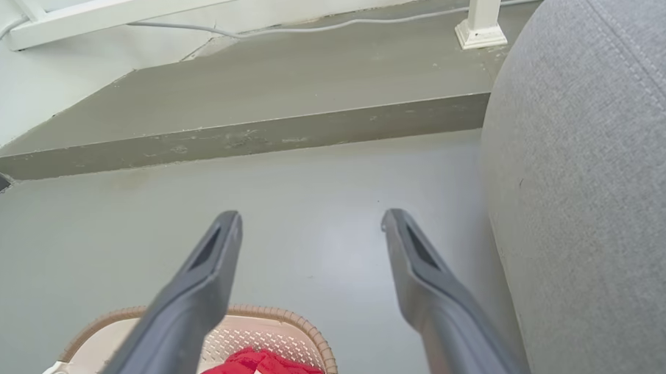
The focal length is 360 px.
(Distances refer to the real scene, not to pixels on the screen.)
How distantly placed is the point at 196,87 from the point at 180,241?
32.9 cm

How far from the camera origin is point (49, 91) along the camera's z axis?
0.716m

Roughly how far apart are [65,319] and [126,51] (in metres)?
0.594

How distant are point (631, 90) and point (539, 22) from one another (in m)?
0.126

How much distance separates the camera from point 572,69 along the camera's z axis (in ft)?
0.809

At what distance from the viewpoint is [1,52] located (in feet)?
2.037

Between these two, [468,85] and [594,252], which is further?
[468,85]

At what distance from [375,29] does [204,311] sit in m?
0.758

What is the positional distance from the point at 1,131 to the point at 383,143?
79.0 cm

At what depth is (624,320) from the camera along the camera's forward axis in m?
0.184

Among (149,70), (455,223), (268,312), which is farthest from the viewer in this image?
(149,70)

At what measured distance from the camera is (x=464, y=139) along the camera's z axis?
610 mm

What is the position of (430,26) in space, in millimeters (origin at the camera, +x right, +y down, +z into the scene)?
(188, -311, 715)

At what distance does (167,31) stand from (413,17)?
562mm

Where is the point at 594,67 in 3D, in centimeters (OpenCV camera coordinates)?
(16.0, -7.3, 23.1)

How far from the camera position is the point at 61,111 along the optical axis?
751 mm

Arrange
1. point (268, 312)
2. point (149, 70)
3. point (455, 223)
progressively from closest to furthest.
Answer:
point (268, 312) < point (455, 223) < point (149, 70)

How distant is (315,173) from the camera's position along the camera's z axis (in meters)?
0.616

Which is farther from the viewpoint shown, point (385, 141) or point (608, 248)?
point (385, 141)

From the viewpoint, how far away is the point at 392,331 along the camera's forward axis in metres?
0.437

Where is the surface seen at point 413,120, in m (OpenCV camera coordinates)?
(0.133, -0.110, 0.611)

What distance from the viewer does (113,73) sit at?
0.793 meters

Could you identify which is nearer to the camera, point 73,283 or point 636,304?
point 636,304
